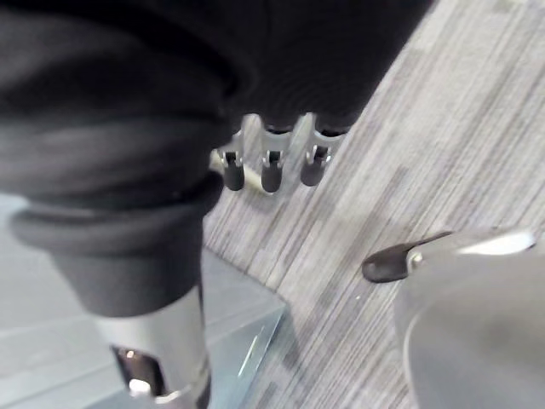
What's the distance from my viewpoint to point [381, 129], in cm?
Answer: 55.9 centimetres.
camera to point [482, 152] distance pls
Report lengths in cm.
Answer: 48.4 centimetres.
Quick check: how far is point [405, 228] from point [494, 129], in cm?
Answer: 24.1 centimetres.
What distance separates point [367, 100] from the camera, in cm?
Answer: 8.1 centimetres.
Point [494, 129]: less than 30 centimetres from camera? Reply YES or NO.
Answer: NO.
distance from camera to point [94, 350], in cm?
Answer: 29.8 centimetres.
